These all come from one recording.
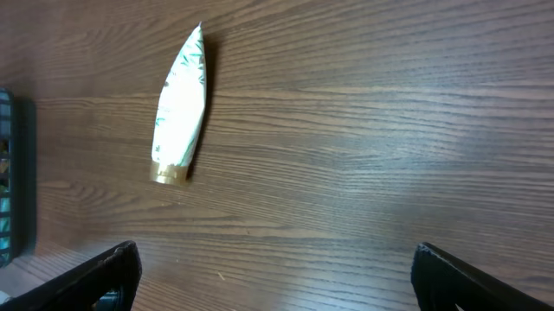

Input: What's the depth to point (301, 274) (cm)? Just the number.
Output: 32.4
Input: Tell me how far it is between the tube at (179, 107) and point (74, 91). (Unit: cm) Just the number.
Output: 30.7
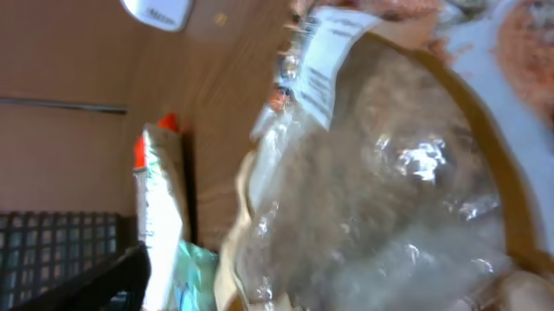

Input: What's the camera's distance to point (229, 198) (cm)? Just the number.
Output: 21.1
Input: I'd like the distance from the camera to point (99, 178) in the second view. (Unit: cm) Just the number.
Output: 97.1
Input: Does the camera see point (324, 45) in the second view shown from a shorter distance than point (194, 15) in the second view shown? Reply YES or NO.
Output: YES
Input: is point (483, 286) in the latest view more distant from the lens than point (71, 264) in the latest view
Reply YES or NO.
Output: NO
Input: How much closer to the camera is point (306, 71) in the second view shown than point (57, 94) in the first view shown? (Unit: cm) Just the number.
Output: 44.8
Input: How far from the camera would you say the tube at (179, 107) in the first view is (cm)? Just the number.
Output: 36.3
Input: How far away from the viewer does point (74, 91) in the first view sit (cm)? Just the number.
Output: 52.5
